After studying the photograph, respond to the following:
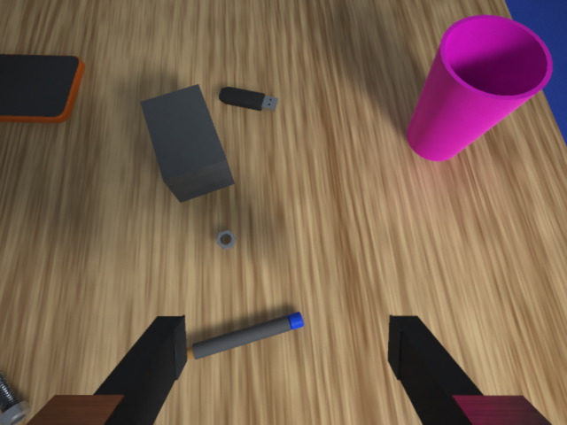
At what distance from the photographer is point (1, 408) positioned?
210 mm

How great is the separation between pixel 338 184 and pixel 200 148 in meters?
0.112

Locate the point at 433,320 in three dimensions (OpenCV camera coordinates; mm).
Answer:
(106, 76, 238)

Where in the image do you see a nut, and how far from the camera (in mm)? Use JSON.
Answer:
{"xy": [222, 236], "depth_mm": 256}

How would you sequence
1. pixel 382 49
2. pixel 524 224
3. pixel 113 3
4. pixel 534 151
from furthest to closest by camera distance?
1. pixel 113 3
2. pixel 382 49
3. pixel 534 151
4. pixel 524 224

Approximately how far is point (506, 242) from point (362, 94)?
0.559ft

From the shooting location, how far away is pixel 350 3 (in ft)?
1.131

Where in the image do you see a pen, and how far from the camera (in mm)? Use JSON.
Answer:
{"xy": [244, 336], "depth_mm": 225}

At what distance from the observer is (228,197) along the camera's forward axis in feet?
0.890

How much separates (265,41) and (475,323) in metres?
0.304

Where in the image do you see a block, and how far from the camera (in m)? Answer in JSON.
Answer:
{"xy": [186, 143], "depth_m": 0.242}

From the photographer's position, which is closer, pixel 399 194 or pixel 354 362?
pixel 354 362

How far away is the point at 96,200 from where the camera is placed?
0.888ft

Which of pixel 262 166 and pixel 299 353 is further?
pixel 262 166

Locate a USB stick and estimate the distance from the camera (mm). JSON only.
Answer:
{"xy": [247, 99], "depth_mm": 294}

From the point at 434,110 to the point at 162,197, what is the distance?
0.214 meters

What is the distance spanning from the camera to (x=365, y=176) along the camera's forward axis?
277 mm

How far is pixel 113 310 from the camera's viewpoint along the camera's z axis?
24.1 cm

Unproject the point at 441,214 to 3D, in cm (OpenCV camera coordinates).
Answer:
(12.5, 0.2, 26.5)

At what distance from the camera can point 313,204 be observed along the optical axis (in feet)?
0.881

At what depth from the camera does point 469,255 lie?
25.4cm

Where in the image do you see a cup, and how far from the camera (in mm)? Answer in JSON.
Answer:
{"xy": [485, 67], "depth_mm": 242}
